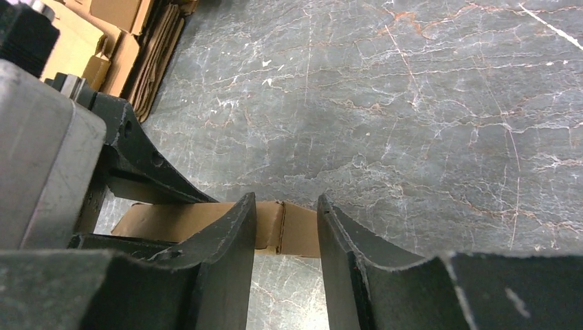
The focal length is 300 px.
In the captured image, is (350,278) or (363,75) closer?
(350,278)

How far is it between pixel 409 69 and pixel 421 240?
127 mm

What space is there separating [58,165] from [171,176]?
0.333ft

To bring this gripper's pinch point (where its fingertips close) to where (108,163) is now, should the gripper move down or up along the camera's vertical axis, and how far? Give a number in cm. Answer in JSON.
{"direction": "up", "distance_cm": 1.8}

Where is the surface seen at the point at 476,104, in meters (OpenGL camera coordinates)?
(0.121, 0.040, -0.192)

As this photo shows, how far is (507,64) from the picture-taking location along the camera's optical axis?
0.190 metres

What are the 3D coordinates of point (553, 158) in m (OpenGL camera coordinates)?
(0.147, 0.004, -0.164)

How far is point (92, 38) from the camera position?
0.428m

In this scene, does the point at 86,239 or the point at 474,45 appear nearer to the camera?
the point at 86,239

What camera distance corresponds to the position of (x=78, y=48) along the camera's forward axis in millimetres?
457

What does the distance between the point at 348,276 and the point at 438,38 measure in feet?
0.705

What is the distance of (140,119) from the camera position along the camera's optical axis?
0.392 meters

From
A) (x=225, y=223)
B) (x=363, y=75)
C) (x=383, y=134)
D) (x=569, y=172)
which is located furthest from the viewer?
(x=363, y=75)

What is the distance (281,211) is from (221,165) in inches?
6.52

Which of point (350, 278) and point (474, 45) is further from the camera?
point (474, 45)

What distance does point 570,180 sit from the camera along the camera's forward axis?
0.516 ft

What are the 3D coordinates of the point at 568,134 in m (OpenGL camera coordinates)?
(0.154, 0.018, -0.164)

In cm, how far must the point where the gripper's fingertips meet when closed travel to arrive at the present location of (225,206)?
3.8

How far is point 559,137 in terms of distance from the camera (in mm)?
165

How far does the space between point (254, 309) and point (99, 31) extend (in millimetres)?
430

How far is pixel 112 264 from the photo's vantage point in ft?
0.110

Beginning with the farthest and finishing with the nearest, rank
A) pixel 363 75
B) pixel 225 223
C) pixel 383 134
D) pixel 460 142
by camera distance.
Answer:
1. pixel 363 75
2. pixel 383 134
3. pixel 460 142
4. pixel 225 223

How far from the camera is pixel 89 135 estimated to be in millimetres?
68

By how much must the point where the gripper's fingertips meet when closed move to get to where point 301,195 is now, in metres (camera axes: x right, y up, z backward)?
(0.011, -0.007, -0.089)

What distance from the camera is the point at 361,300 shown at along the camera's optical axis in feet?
0.194

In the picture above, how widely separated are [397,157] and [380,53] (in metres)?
0.092

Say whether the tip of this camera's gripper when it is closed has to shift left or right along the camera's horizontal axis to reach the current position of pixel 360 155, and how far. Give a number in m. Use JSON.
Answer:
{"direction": "right", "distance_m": 0.054}
